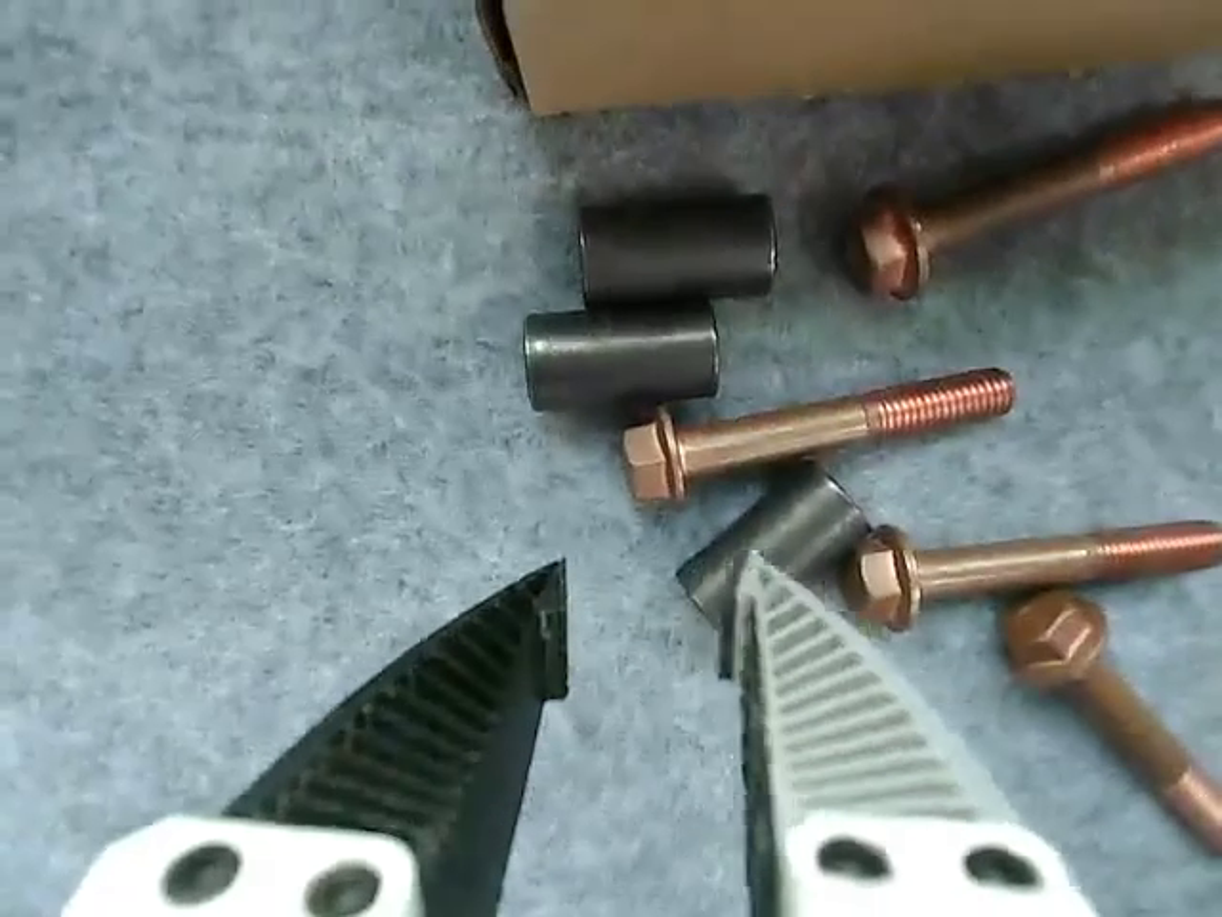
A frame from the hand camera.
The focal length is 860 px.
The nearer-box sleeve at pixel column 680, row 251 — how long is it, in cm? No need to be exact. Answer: 3
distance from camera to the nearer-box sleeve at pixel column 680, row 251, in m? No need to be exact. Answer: 0.14
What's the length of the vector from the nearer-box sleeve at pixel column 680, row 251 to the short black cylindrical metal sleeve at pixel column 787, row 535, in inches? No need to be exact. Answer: 2
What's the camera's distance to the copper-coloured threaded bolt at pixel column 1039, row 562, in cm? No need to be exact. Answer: 16
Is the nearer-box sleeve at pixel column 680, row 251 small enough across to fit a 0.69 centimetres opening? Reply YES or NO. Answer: NO.
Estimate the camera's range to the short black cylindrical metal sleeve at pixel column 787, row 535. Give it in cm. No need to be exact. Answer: 15
